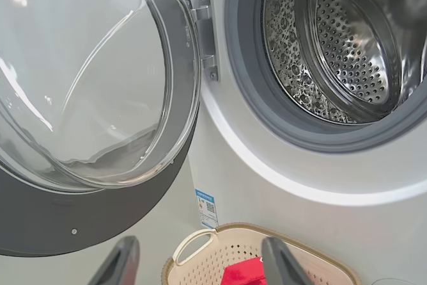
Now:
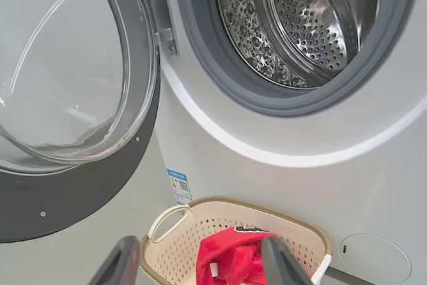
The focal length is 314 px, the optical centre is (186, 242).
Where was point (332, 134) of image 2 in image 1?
[373, 175]
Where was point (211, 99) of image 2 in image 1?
[249, 127]
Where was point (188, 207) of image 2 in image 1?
[214, 232]
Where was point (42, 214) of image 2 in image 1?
[73, 231]
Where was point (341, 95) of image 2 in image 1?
[386, 137]
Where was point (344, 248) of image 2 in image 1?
out of view
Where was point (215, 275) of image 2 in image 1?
out of view
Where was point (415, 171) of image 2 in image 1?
out of view
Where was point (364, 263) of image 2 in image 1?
out of view
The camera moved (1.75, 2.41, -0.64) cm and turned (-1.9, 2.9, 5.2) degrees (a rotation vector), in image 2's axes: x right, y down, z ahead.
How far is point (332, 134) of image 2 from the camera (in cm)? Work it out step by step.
In image 1: (373, 175)
Lens distortion: small
Without the rotation = (373, 175) rotated by (1.9, -2.9, -5.2) degrees = (346, 150)
Shift in y = 150 - 134 = 16 px
Pixels from centre = 150 - 242 = -92 px
Depth = (focal length * move down - pixels from centre * move ahead) / shift = (314 * 2.41 - (-92) * (-0.64)) / 16 = (756.74 - 58.88) / 16 = 697.86 / 16 = 43.6 cm
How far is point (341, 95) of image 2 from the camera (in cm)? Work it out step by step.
In image 1: (386, 137)
Lens distortion: small
Without the rotation = (386, 137) rotated by (1.9, -2.9, -5.2) degrees = (356, 112)
Shift in y = 112 - 95 = 17 px
Pixels from centre = 112 - 242 = -130 px
Depth = (focal length * move down - pixels from centre * move ahead) / shift = (314 * 2.41 - (-130) * (-0.64)) / 17 = (756.74 - 83.2) / 17 = 673.54 / 17 = 39.6 cm
